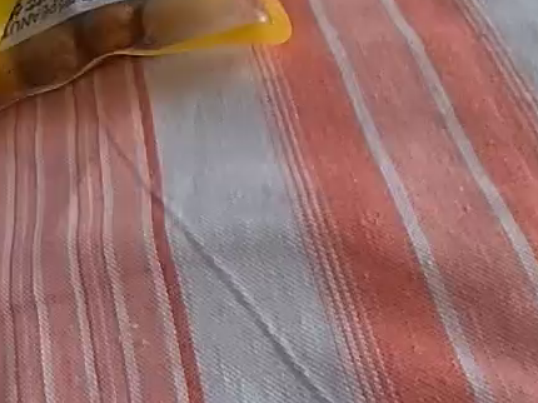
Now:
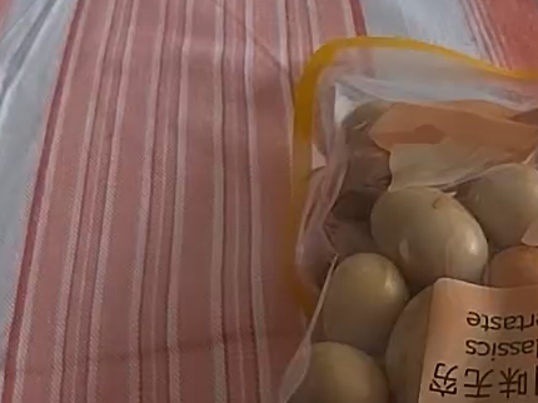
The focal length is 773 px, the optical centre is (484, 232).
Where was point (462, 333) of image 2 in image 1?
moved
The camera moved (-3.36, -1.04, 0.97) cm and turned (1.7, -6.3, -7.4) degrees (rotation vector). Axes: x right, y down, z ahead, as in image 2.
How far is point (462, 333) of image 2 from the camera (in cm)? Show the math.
Match in image 1: it moved, so can't triangulate
Estimated depth ~ 10.4 cm
